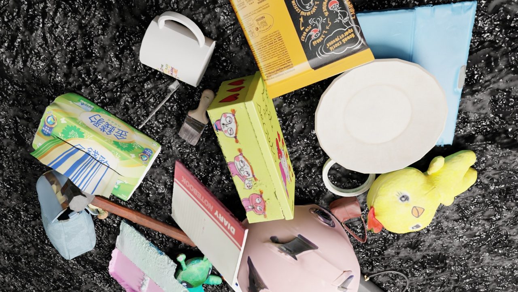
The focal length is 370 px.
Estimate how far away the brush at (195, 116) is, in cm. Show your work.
Edges: (212, 90), (185, 140)
Physical size parallel to the image plane ~ 9.5 cm
Size in the image = sqrt((212 - 185)**2 + (140 - 90)**2) = 57 px
Depth = focal length * physical size / size in the image = 370 * 9.5 / 57 = 61.7 cm
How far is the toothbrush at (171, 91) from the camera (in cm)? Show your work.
Edges: (178, 81), (137, 128)
Physical size parallel to the image plane ~ 9.1 cm
Size in the image = sqrt((178 - 137)**2 + (128 - 81)**2) = 62 px
Depth = focal length * physical size / size in the image = 370 * 9.1 / 62 = 54.3 cm
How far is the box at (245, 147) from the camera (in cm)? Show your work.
Edges: (229, 79), (281, 219)
Physical size parallel to the image plane ~ 24.2 cm
Size in the image = sqrt((281 - 229)**2 + (219 - 79)**2) = 149 px
Depth = focal length * physical size / size in the image = 370 * 24.2 / 149 = 60.1 cm
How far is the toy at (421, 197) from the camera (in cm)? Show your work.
Edges: (367, 213), (476, 178)
Physical size parallel to the image plane ~ 19.3 cm
Size in the image = sqrt((476 - 367)**2 + (213 - 178)**2) = 114 px
Depth = focal length * physical size / size in the image = 370 * 19.3 / 114 = 62.6 cm
